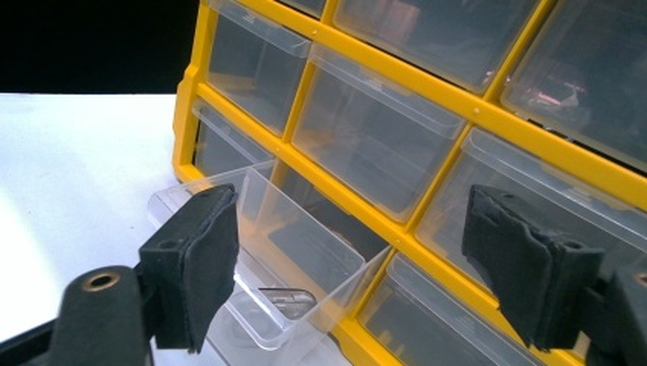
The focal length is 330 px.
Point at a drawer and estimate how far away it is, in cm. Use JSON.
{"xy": [374, 133], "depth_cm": 22.4}
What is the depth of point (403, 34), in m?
0.20
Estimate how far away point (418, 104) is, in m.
0.20
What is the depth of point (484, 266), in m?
0.09
